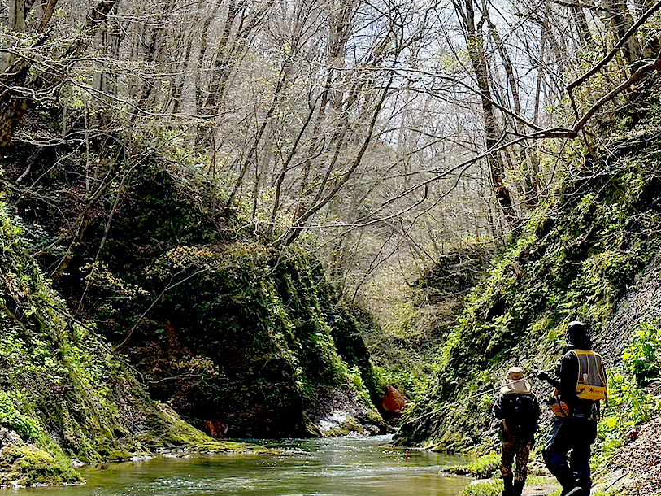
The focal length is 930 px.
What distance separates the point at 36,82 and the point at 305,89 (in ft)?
28.6

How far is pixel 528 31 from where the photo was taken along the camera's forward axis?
22601mm

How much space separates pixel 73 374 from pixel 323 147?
14945 millimetres

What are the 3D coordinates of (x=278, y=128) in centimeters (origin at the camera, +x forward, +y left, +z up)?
(3088, 172, 395)

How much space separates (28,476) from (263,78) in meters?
17.1

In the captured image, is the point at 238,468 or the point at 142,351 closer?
the point at 238,468

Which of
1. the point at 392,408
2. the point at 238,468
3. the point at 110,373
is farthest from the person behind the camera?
the point at 392,408

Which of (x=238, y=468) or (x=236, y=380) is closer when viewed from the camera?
(x=238, y=468)

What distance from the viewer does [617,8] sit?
54.0 ft

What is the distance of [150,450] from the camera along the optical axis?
20.2 meters

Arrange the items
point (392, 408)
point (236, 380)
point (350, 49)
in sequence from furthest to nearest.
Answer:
1. point (392, 408)
2. point (350, 49)
3. point (236, 380)

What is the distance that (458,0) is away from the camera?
2551 centimetres

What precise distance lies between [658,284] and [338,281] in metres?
27.8

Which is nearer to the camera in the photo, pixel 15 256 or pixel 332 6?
pixel 15 256

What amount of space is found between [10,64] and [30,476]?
8983 millimetres

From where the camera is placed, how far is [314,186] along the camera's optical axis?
3121 centimetres

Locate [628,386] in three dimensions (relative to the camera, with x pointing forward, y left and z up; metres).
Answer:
(11.93, -3.80, -1.77)

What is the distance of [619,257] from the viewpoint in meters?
17.2

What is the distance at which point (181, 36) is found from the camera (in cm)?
2794

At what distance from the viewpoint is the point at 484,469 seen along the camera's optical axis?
14.0m

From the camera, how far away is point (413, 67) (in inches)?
344

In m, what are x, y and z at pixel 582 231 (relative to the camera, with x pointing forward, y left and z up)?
(19.44, -5.22, 0.34)

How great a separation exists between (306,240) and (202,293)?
9.57 m
